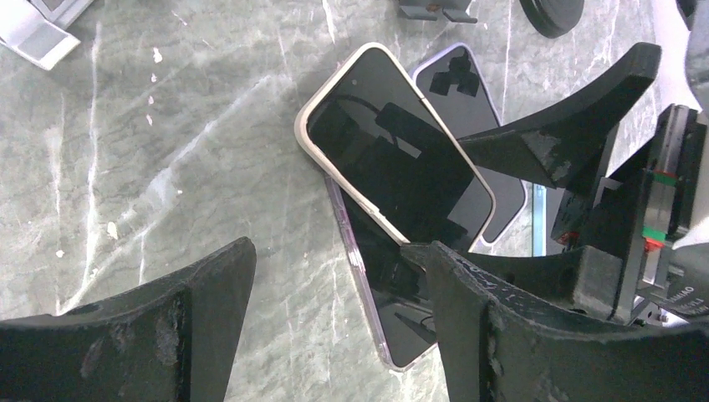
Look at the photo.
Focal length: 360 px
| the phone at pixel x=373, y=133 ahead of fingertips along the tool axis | 8.3 centimeters |
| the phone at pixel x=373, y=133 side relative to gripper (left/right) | right |
